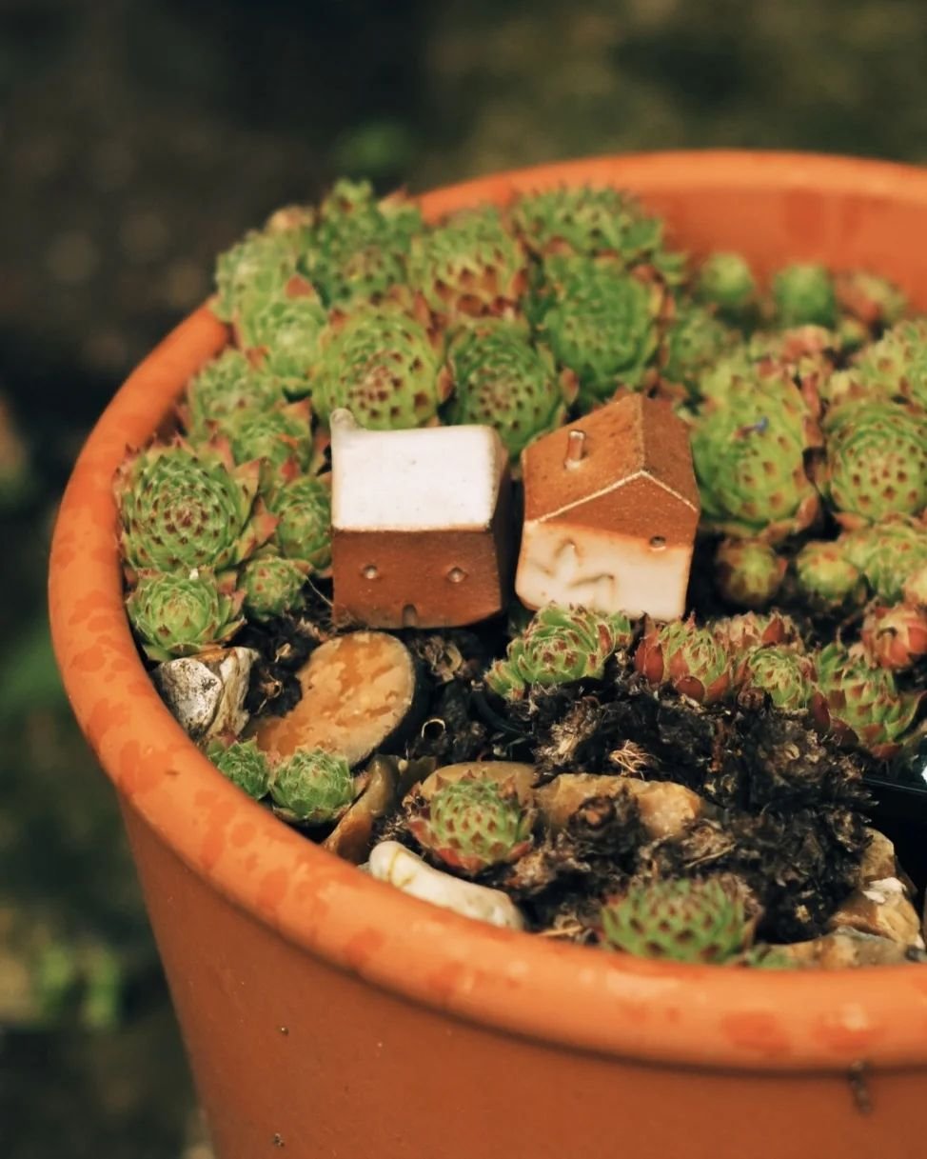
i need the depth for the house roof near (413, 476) around 321 mm
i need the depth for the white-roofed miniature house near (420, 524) around 318 mm
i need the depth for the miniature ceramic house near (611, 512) around 317 mm
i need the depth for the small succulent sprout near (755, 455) around 340 mm
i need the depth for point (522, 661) around 317 mm
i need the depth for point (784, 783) around 303 mm
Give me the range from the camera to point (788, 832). around 302 mm
